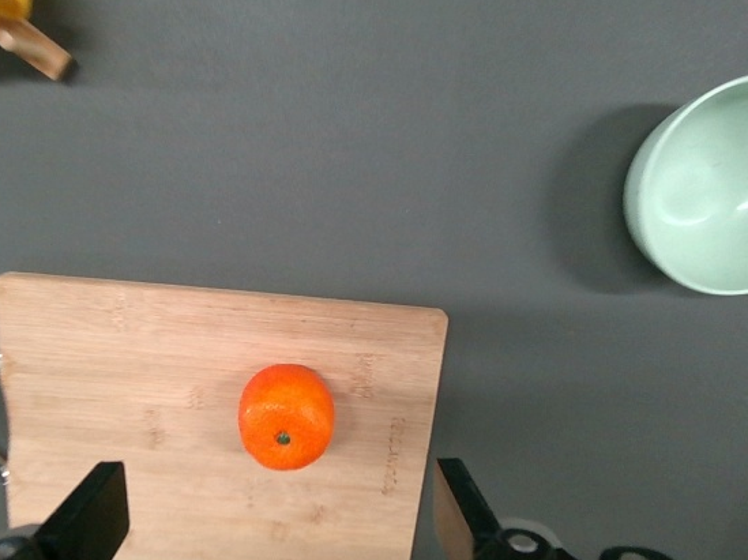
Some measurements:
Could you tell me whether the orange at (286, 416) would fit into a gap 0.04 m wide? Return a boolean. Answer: false
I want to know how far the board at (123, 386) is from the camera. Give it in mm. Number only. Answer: 401
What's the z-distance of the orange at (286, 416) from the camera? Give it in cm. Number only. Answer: 34.9
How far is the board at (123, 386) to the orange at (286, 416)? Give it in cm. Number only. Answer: 13.8
